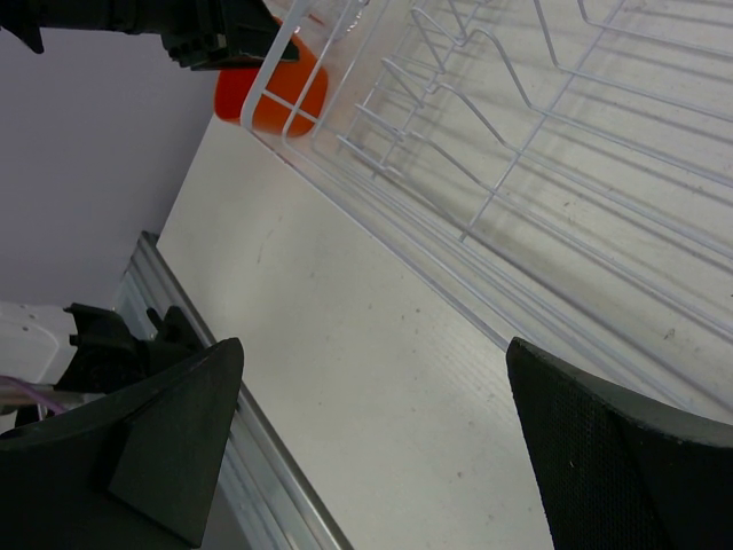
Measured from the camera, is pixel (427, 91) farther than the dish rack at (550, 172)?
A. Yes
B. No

A

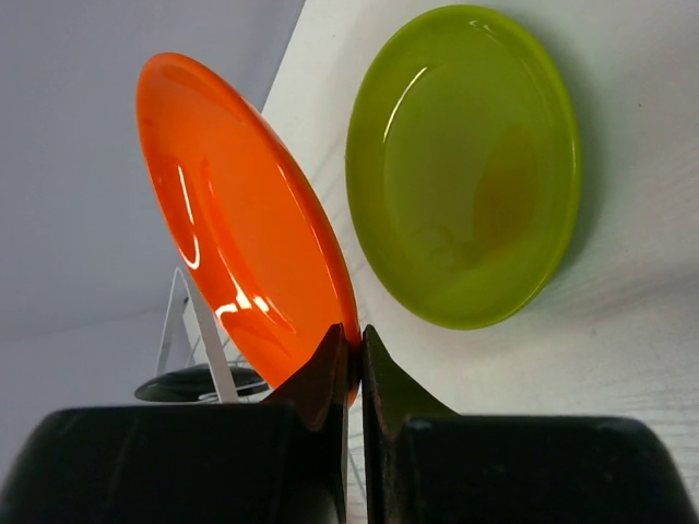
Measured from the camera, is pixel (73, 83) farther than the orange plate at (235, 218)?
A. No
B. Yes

B

